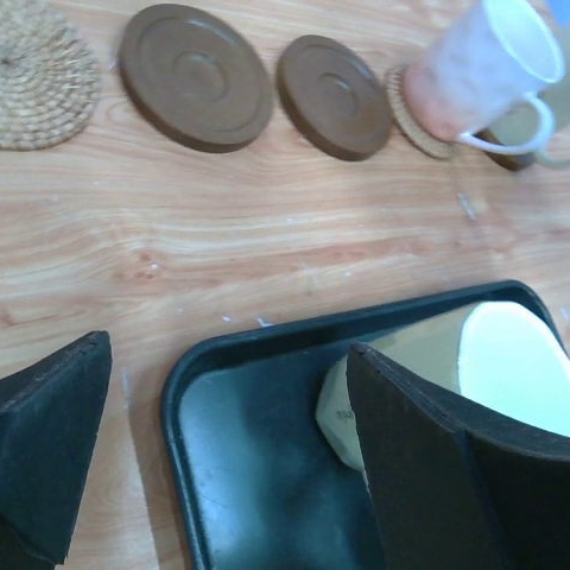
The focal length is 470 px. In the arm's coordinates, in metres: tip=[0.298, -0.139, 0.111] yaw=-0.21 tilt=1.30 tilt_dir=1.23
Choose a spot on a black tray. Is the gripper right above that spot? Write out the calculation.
Black tray: pixel (184, 398)
Spot straight below the gripper: (141, 393)
Error right in the picture ≈ 0.023 m
Error up in the picture ≈ 0.000 m
Picture right, in the arm's axes = (cos(yaw), sin(yaw)) = (cos(-0.21), sin(-0.21)) = (0.978, -0.208)
Picture up, in the arm's axes = (-sin(yaw), cos(yaw)) = (0.208, 0.978)
Move = error right × picture right + error up × picture up = 0.023 × (0.978, -0.208) + 0.000 × (0.208, 0.978) = (0.022, -0.005) m
Goal = tip + move = (0.298, -0.139) + (0.022, -0.005) = (0.320, -0.144) m
Length of the move = √(0.022² + (-0.005)²) = 0.023 m
Lined up (within 0.02 m)? 0.023 ≥ 0.02, so no
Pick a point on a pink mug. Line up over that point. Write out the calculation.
Pink mug: pixel (466, 74)
Spot straight below the gripper: (141, 393)
Error right in the picture ≈ 0.212 m
Error up in the picture ≈ 0.254 m
Picture right, in the arm's axes = (cos(yaw), sin(yaw)) = (cos(-0.21), sin(-0.21)) = (0.978, -0.208)
Picture up, in the arm's axes = (-sin(yaw), cos(yaw)) = (0.208, 0.978)
Move = error right × picture right + error up × picture up = 0.212 × (0.978, -0.208) + 0.254 × (0.208, 0.978) = (0.260, 0.204) m
Goal = tip + move = (0.298, -0.139) + (0.260, 0.204) = (0.558, 0.065) m
Length of the move = √(0.260² + 0.204²) = 0.330 m
Lined up to begin with (within 0.02 m)? 0.330 ≥ 0.02, so no
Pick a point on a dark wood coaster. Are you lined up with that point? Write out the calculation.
Dark wood coaster: pixel (195, 77)
Spot straight below the gripper: (141, 393)
Error right in the picture ≈ 0.011 m
Error up in the picture ≈ 0.206 m
Picture right, in the arm's axes = (cos(yaw), sin(yaw)) = (cos(-0.21), sin(-0.21)) = (0.978, -0.208)
Picture up, in the arm's axes = (-sin(yaw), cos(yaw)) = (0.208, 0.978)
Move = error right × picture right + error up × picture up = 0.011 × (0.978, -0.208) + 0.206 × (0.208, 0.978) = (0.054, 0.199) m
Goal = tip + move = (0.298, -0.139) + (0.054, 0.199) = (0.352, 0.060) m
Length of the move = √(0.054² + 0.199²) = 0.206 m
Lined up (within 0.02 m)? 0.206 ≥ 0.02, so no
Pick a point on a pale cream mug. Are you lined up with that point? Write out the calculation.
Pale cream mug: pixel (569, 113)
Spot straight below the gripper: (141, 393)
Error right in the picture ≈ 0.349 m
Error up in the picture ≈ 0.273 m
Picture right, in the arm's axes = (cos(yaw), sin(yaw)) = (cos(-0.21), sin(-0.21)) = (0.978, -0.208)
Picture up, in the arm's axes = (-sin(yaw), cos(yaw)) = (0.208, 0.978)
Move = error right × picture right + error up × picture up = 0.349 × (0.978, -0.208) + 0.273 × (0.208, 0.978) = (0.398, 0.194) m
Goal = tip + move = (0.298, -0.139) + (0.398, 0.194) = (0.696, 0.055) m
Length of the move = √(0.398² + 0.194²) = 0.443 m
Lined up (within 0.02 m)? 0.443 ≥ 0.02, so no
